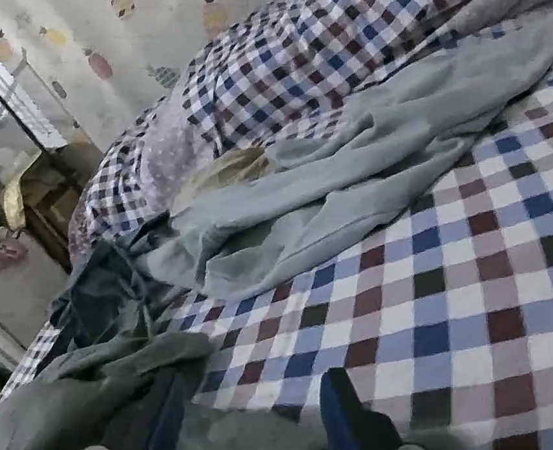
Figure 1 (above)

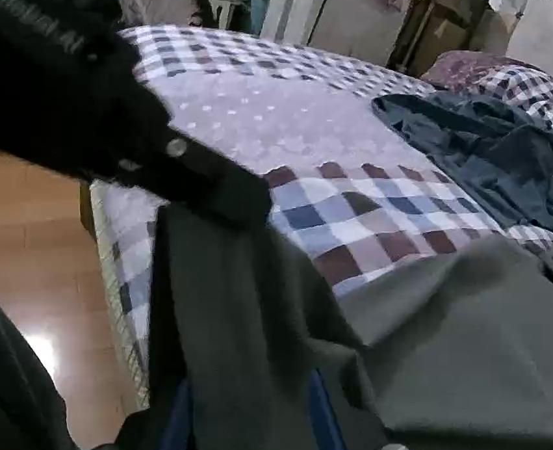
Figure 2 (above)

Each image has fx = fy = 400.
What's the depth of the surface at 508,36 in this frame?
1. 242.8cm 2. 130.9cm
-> 2. 130.9cm
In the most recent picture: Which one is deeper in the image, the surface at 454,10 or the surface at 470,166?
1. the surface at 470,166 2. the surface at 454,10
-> 2. the surface at 454,10
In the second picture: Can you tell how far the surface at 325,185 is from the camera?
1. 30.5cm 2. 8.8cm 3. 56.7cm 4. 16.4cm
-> 1. 30.5cm
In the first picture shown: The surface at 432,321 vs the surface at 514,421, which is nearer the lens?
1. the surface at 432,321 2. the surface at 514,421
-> 2. the surface at 514,421
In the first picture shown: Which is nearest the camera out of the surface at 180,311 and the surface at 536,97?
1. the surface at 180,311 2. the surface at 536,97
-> 2. the surface at 536,97
